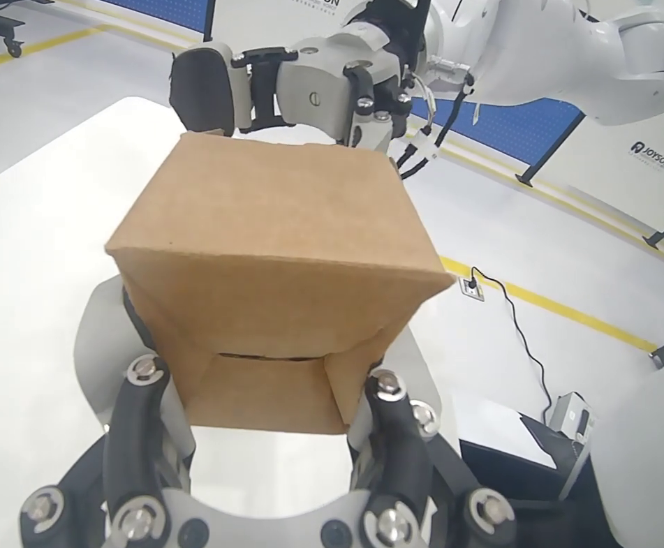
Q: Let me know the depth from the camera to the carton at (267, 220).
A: 8.2 centimetres or so.
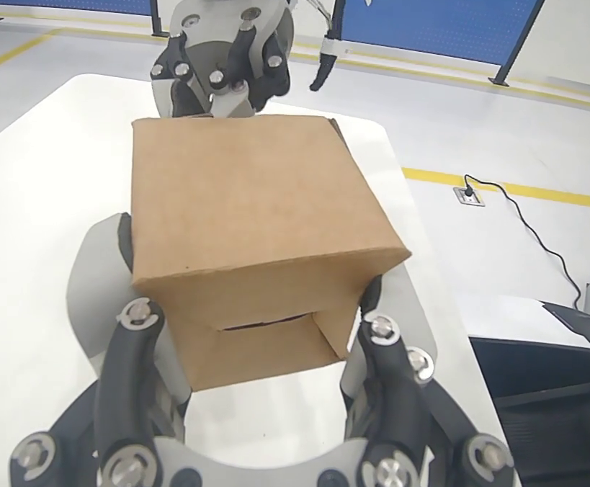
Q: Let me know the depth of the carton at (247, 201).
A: 10.6 centimetres or so.
